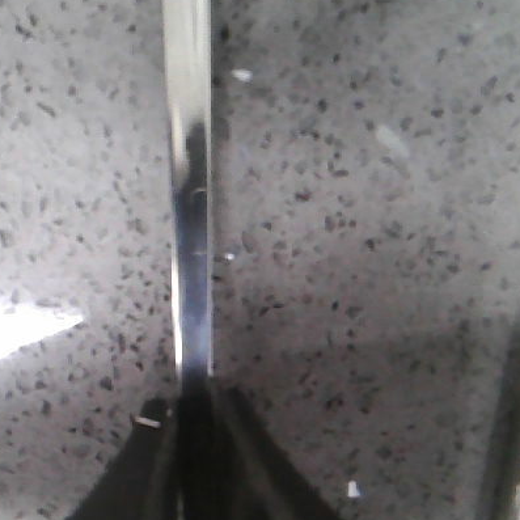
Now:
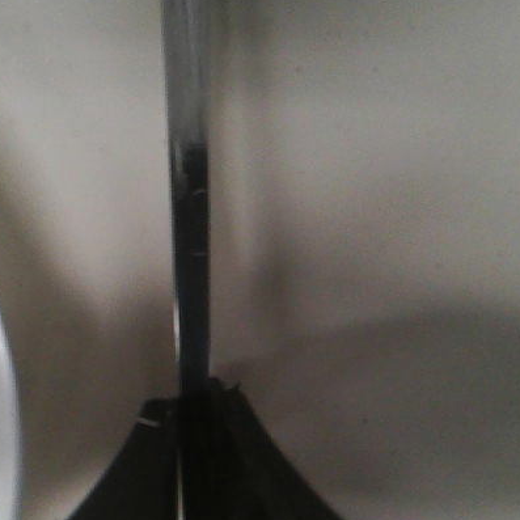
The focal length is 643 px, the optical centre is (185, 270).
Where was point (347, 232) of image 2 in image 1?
out of view
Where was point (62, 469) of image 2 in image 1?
out of view
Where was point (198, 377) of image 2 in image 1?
moved
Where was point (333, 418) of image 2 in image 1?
out of view
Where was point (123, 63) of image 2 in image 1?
out of view
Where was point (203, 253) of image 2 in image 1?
moved
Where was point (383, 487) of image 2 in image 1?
out of view
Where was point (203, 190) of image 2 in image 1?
moved
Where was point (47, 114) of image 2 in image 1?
out of view
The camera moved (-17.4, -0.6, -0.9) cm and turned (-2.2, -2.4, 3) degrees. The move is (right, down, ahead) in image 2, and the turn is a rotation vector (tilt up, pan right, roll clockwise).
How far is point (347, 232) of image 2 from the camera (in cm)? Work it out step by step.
Match in image 1: out of view, so can't triangulate
Depth by eye ≈ 12.7 cm
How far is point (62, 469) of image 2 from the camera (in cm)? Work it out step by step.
Match in image 1: out of view, so can't triangulate
Depth by eye ≈ 13.4 cm
